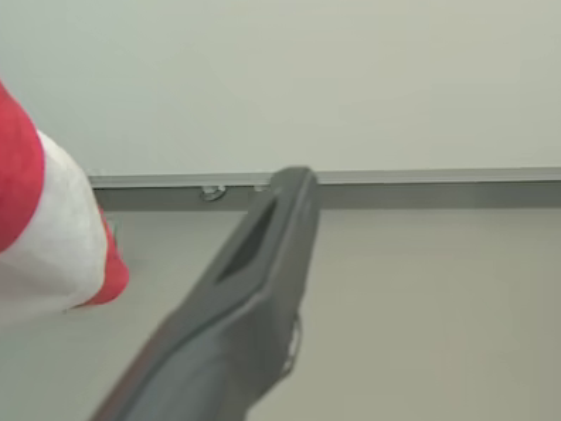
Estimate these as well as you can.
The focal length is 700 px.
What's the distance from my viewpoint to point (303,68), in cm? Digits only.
83.7
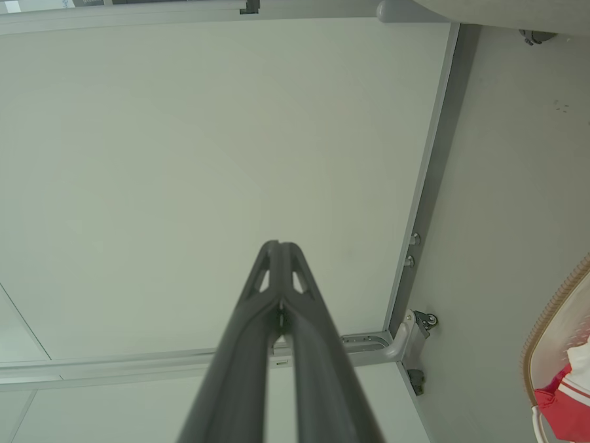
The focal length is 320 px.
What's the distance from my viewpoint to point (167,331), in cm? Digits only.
101.0
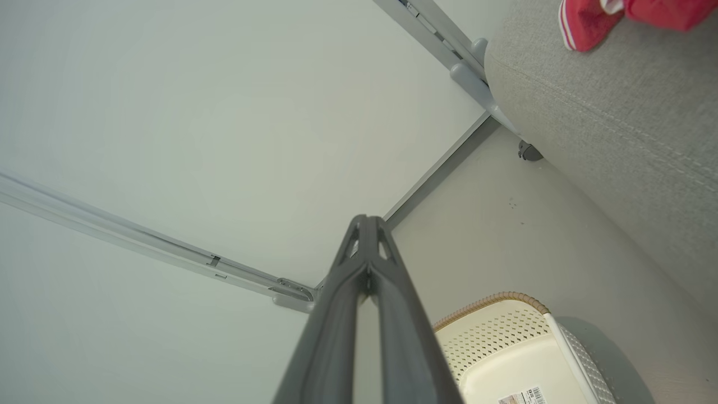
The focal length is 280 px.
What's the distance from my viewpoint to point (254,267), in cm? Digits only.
106.6
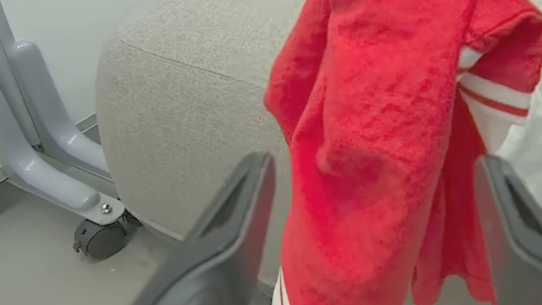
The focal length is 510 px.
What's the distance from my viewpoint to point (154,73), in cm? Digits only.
50.1
